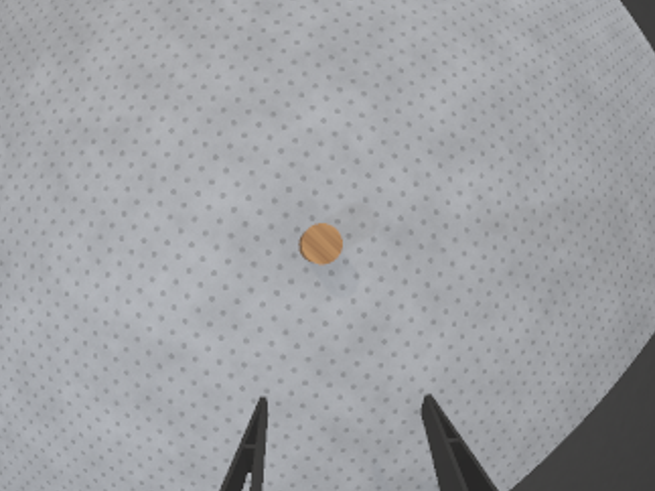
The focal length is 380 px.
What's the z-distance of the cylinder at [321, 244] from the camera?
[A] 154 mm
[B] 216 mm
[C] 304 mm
[C]

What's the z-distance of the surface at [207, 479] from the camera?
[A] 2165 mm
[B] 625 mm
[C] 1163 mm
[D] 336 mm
[D]

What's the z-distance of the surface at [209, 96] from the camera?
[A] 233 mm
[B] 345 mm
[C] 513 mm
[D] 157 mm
[B]

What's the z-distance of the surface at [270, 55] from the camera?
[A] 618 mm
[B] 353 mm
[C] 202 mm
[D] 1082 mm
[B]

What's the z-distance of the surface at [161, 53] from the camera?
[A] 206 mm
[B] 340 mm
[B]

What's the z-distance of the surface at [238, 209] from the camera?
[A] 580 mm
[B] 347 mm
[B]

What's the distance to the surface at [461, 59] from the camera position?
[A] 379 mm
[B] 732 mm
[A]

